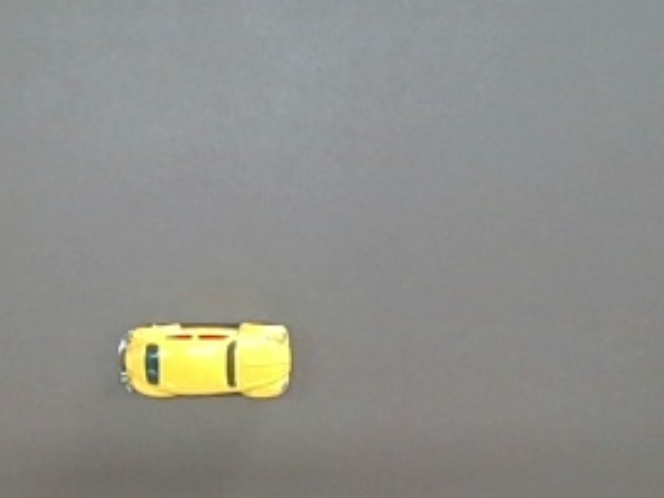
How big is the yellow beetle car along its longest side?
Answer: The real-world length of the yellow beetle car comes to approximately 10.9 centimeters.
What's the grasp width for the yellow beetle car?
Answer: The estimated width of the yellow beetle car is 4.6 centimeters.
Could you estimate how far the yellow beetle car is from the camera?
Answer: The depth of the yellow beetle car is 60.3 centimeters.
